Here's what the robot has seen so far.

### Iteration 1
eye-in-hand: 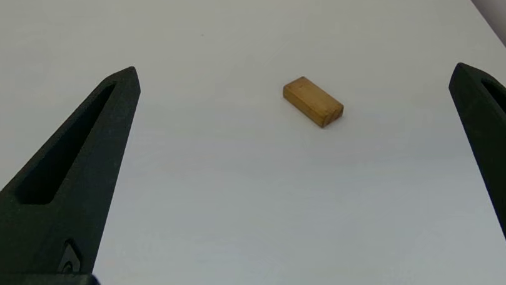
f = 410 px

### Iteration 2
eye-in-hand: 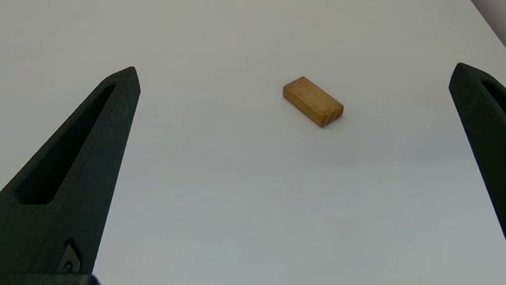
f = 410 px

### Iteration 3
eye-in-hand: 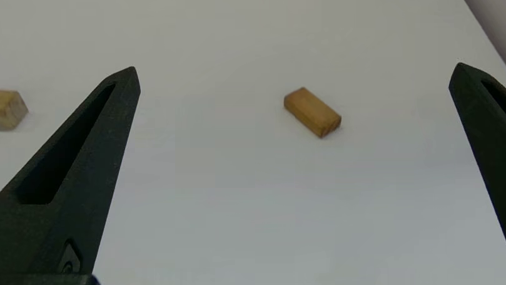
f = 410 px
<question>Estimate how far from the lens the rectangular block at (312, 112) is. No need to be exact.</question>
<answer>409mm</answer>
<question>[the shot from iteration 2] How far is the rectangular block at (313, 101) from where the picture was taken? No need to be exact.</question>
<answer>394mm</answer>
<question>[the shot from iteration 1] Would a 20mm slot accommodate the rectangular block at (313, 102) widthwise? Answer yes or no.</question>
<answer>no</answer>
